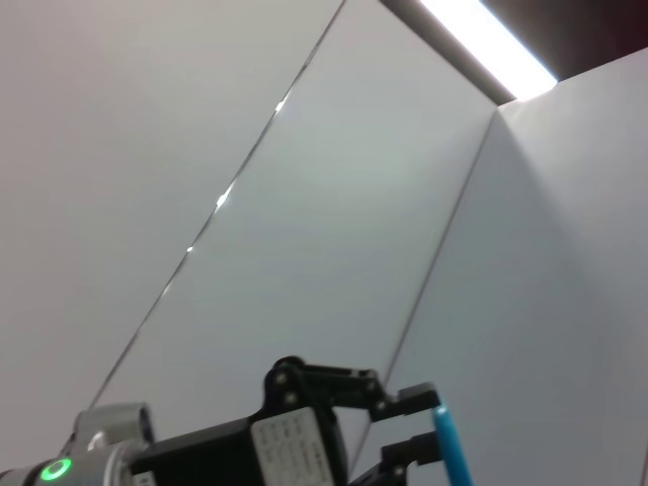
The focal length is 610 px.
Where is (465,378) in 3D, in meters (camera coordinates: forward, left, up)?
(0.806, -0.176, -0.175)

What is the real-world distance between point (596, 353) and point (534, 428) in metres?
0.11

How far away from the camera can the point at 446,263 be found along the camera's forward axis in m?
0.99

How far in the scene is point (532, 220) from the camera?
893 mm

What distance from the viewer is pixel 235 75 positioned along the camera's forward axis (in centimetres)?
89.6

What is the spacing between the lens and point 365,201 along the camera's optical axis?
977 millimetres

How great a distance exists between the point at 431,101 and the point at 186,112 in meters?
0.45

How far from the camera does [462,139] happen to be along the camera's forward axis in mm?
1103

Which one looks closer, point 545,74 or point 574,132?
point 574,132

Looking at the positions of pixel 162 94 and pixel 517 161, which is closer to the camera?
pixel 162 94

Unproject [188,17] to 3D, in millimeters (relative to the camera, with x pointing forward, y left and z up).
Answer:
(870, 199, 319)

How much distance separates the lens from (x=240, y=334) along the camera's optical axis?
83.9 cm

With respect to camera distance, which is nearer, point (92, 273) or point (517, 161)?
point (92, 273)

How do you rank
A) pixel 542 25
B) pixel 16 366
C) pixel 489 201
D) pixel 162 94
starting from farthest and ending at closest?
pixel 542 25 → pixel 489 201 → pixel 162 94 → pixel 16 366

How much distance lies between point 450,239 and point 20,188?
2.093ft

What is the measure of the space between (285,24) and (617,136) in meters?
0.51

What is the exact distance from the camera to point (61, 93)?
76.7 centimetres

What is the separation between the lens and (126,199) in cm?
79.1

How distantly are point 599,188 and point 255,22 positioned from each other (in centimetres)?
54.7

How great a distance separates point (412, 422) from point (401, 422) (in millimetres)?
20

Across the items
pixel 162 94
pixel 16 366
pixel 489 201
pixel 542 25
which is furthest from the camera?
pixel 542 25

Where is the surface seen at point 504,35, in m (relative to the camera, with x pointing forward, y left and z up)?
(2.798, -0.787, 0.945)

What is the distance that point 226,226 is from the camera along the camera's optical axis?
0.86 m
